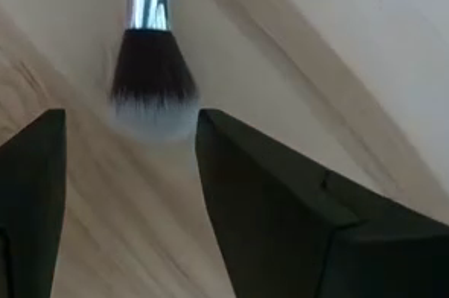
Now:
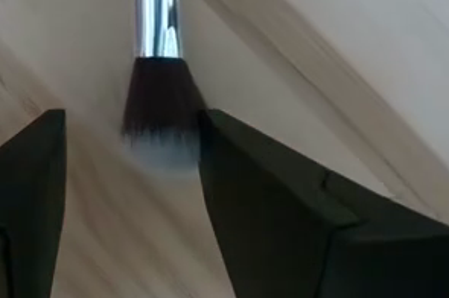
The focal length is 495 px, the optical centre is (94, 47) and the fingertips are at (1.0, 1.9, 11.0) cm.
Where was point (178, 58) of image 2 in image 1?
[167, 31]
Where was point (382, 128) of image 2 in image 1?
[361, 113]
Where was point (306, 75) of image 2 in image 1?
[289, 55]
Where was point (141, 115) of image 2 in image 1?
[129, 82]
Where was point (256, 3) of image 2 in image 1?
out of view
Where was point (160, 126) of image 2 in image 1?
[147, 94]
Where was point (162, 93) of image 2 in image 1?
[150, 63]
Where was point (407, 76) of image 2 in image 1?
[384, 63]
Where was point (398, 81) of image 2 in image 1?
[376, 67]
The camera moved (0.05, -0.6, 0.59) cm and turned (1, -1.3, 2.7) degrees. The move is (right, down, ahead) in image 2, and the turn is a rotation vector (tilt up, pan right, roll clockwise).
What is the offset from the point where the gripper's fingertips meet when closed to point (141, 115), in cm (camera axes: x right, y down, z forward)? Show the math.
In image 1: (129, 82)
Lens distortion: small
Corrected for the turn = (129, 82) rotated by (-1, 1.3, -2.7) degrees = (142, 89)
Parallax in y = 89 - 115 = -26 px
Pixels from centre = 89 - 47 = 42 px
Depth = (focal length * move down - pixels from centre * move ahead) / parallax = (495 * (-0.6) - 42 * 0.59) / (-26) = (-297 - 24.78) / (-26) = -321.78 / (-26) = 12.4 cm
Right of the camera = (x - centre x) * depth / focal length = (141 - 94) * 12.4 / 495 = 1.2 cm
Down from the camera = (y - centre y) * depth / focal length = (115 - 47) * 12.4 / 495 = 1.7 cm
Offset = (right, down, depth) - fingertips = (1.2, 1.7, 12.4) - (1.0, 1.9, 11.0) = (0.2, -0.2, 1.4) cm
Would closing now pinch that exact spot? maybe
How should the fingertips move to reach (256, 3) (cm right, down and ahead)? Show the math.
In image 1: out of view, so can't triangulate
Depth by eye: about 12.7 cm
Right of the camera = (x - centre x) * depth / focal length = (256 - 94) * 12.7 / 495 = 4.2 cm
Down from the camera = (y - centre y) * depth / focal length = (3 - 47) * 12.7 / 495 = -1.1 cm
Offset = (right, down, depth) - fingertips = (4.2, -1.1, 12.7) - (1.0, 1.9, 11.0) = (3.2, -3.0, 1.7) cm
Would closing now pinch that exact spot? no
